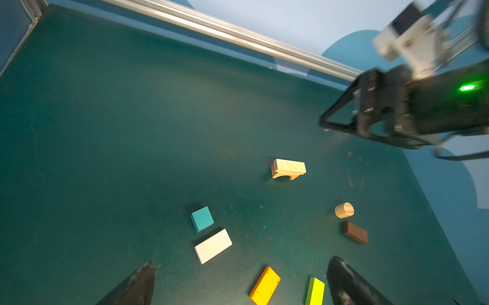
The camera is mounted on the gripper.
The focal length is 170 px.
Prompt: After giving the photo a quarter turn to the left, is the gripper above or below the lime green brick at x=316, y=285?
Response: below

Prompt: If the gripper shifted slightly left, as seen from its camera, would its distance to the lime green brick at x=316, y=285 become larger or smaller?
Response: larger

